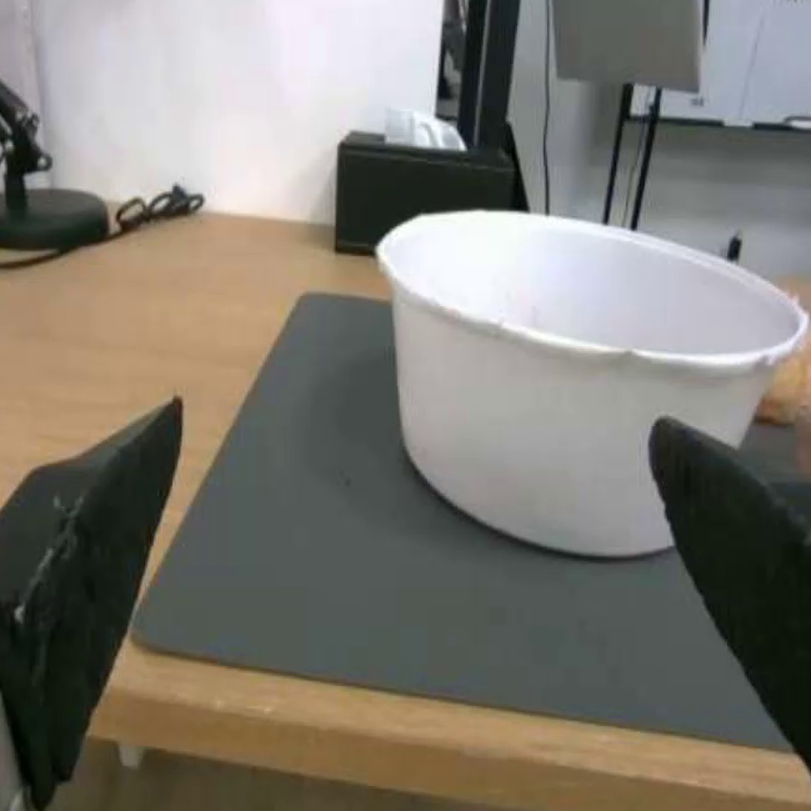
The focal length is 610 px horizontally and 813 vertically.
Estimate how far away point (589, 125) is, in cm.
267.0
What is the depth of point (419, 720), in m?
0.246
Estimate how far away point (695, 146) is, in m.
2.665
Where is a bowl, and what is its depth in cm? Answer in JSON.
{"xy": [561, 406], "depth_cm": 28.1}
